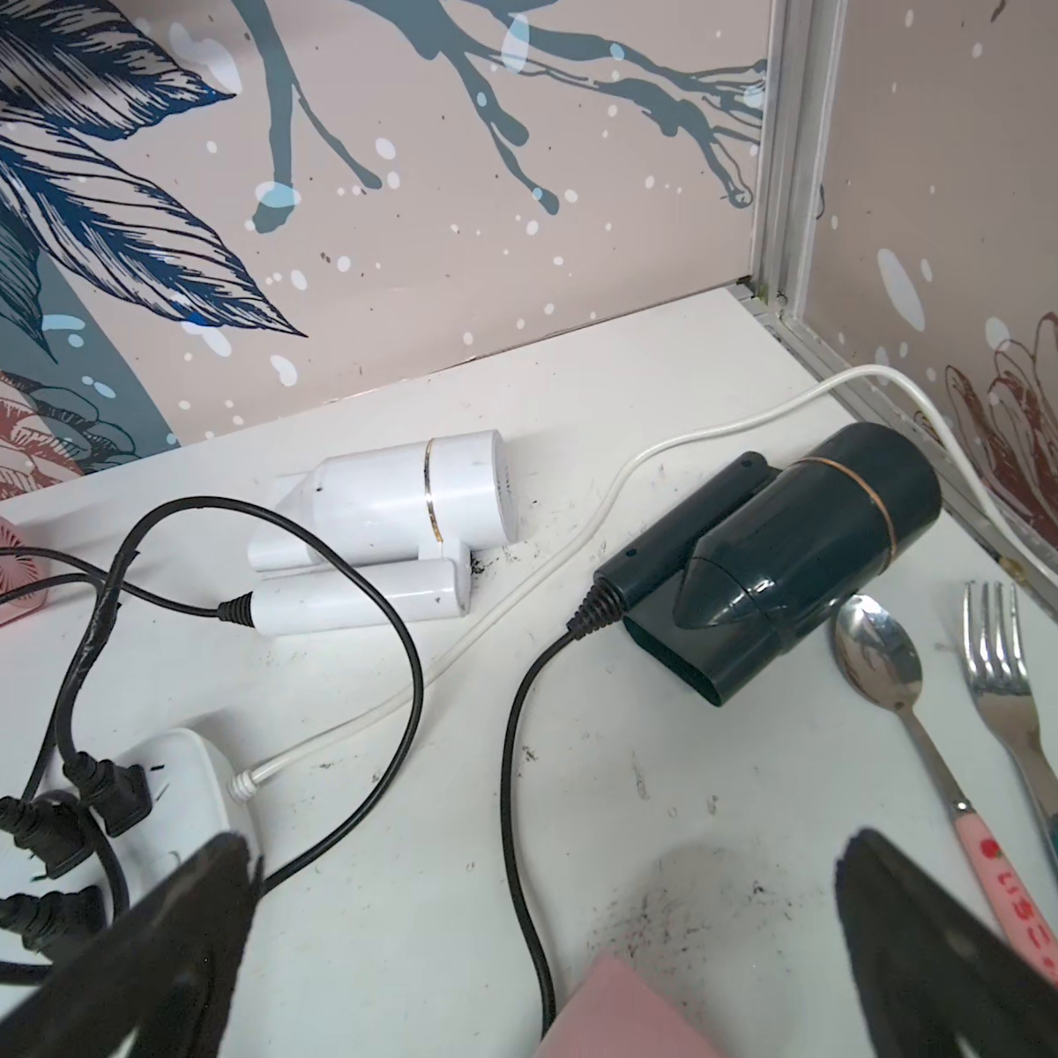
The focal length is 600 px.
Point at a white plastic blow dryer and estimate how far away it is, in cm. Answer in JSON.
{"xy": [406, 509], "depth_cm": 33.8}
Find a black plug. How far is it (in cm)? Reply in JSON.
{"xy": [112, 787], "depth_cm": 26.2}
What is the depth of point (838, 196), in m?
0.473
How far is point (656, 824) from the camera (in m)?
0.262
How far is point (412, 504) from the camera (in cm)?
33.7
